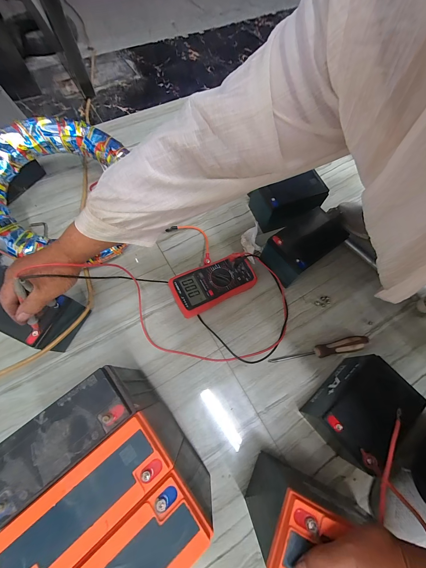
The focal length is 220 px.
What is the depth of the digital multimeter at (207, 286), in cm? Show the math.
Edges: (175, 301), (251, 267)
Physical size parallel to the image plane ≈ 19.5 cm
Size in the image = √((251 − 175)² + (301 − 267)²) = 83 px
Distance = focal length × physical size / size in the image = 220 × 19.5 / 83 = 51.7 cm
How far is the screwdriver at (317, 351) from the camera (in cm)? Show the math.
Edges: (268, 360), (369, 340)
Physical size parallel to the image plane ≈ 22.2 cm
Size in the image = √((369 − 268)² + (360 − 340)²) = 103 px
Distance = focal length × physical size / size in the image = 220 × 22.2 / 103 = 47.4 cm
